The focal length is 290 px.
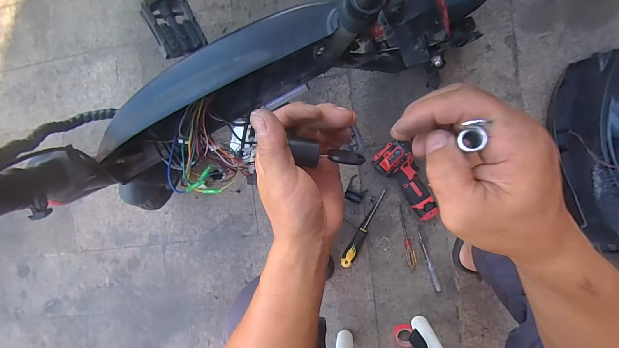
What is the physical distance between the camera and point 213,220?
0.814 meters

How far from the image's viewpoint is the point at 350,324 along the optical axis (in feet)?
2.483

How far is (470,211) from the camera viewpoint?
16.4cm

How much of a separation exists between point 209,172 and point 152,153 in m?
0.099

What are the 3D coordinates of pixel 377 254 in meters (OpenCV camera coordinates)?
(0.177, 0.209, 0.746)

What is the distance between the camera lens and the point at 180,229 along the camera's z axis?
2.724 feet

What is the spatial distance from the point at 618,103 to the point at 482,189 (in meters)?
0.759

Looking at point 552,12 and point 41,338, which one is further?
point 41,338

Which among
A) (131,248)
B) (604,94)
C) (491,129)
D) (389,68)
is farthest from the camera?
(131,248)

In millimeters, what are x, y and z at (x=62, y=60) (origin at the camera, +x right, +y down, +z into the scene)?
(-775, -358, 906)

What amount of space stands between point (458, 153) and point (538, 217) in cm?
5.4

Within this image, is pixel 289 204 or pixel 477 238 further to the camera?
pixel 289 204

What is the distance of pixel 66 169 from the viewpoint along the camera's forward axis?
13.43 inches

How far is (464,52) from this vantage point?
0.699 meters

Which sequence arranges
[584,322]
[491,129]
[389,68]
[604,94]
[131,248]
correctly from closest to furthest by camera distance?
[491,129], [584,322], [389,68], [604,94], [131,248]

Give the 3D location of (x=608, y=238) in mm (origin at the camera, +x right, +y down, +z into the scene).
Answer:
(664, 142, 640)

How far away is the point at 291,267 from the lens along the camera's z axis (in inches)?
9.44

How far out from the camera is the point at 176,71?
0.332 m

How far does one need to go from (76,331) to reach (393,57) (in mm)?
1165

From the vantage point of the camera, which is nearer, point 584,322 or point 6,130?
point 584,322

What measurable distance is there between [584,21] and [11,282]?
1700 mm

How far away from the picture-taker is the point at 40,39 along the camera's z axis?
900 mm

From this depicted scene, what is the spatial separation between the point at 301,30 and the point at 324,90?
435 millimetres
